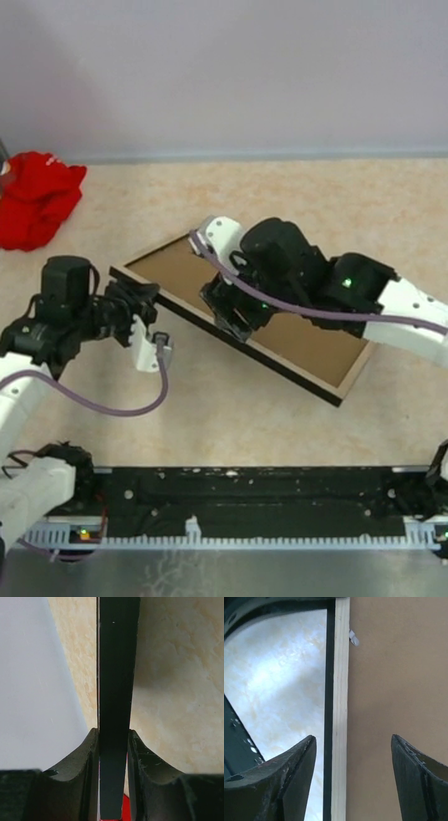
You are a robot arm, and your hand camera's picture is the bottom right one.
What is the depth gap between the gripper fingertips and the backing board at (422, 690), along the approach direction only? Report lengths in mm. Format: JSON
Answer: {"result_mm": 98}
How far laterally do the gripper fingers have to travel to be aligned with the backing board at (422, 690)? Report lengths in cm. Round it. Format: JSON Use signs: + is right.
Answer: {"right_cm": 8}
